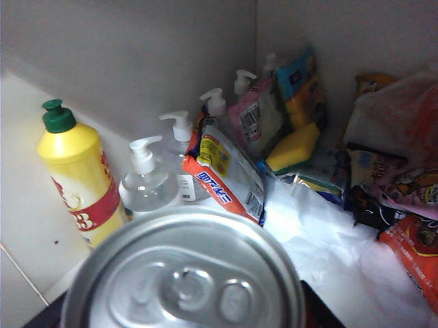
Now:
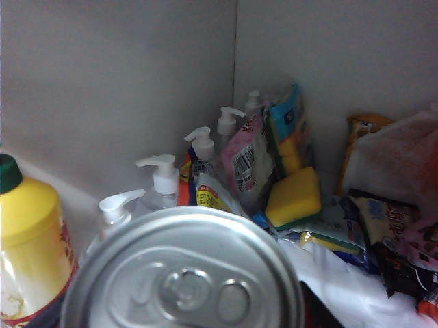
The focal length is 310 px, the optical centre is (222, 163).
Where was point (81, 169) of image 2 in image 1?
[113, 120]
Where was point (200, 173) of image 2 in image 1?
[207, 125]
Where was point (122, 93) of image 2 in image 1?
[145, 58]
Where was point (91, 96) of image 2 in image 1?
[118, 61]
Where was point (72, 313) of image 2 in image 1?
on the gripper
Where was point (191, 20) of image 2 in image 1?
out of view
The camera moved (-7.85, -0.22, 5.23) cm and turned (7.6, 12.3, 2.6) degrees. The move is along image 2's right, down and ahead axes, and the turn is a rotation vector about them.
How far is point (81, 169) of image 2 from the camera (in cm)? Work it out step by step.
Same point in image 1: (113, 120)
Lens distortion: small
Corrected for the turn = (113, 120) rotated by (-7.6, -12.3, -2.6) degrees = (31, 166)
Disparity in x = 31 − 81 = -50 px
Pixels from centre = 31 − 222 = -191 px
Depth = (focal length × move right − pixels from centre × move ahead) ÷ disparity = (310 × (-7.85) − (-191) × 5.23) ÷ (-50) = (-2433.5 − (-998.93)) ÷ (-50) = -1434.57 ÷ (-50) = 28.7 cm
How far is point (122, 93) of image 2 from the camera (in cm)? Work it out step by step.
Same point in image 1: (145, 58)
Lens distortion: small
Corrected for the turn = (145, 58) rotated by (-7.6, -12.3, -2.6) degrees = (69, 101)
Disparity in x = 69 − 122 = -53 px
Pixels from centre = 69 − 222 = -153 px
Depth = (focal length × move right − pixels from centre × move ahead) ÷ disparity = (310 × (-7.85) − (-153) × 5.23) ÷ (-53) = (-2433.5 − (-800.19)) ÷ (-53) = -1633.31 ÷ (-53) = 30.8 cm
